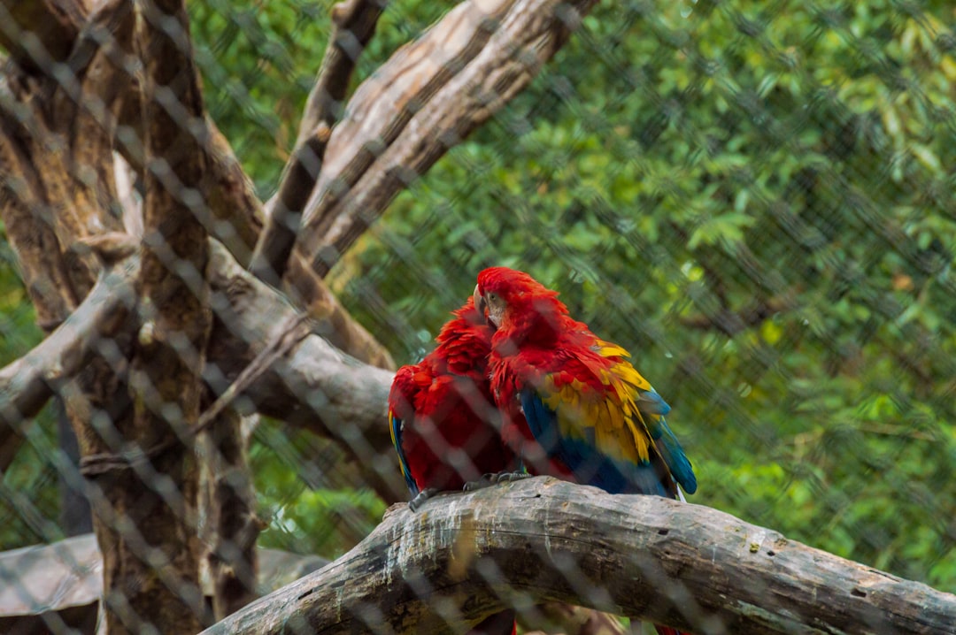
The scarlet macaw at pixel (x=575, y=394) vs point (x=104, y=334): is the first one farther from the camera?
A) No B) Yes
A) No
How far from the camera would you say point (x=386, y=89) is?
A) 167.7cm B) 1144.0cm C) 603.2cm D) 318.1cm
D) 318.1cm
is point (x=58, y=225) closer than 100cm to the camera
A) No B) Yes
A) No
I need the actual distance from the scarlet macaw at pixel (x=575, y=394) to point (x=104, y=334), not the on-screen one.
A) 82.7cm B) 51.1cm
A) 82.7cm
